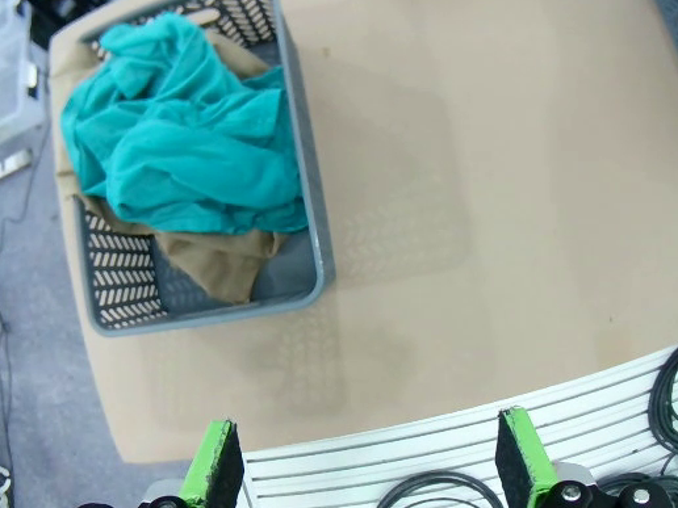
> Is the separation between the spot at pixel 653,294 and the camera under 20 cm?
No.
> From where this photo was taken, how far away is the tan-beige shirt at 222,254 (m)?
The tan-beige shirt at 222,254 has a depth from the camera of 0.457 m.
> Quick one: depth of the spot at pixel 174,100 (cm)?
From the viewpoint of this photo, the spot at pixel 174,100 is 36.0 cm away.
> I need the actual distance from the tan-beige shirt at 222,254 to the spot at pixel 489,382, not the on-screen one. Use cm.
The distance separating the tan-beige shirt at 222,254 and the spot at pixel 489,382 is roughly 29.9 cm.
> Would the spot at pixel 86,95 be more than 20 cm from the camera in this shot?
Yes.
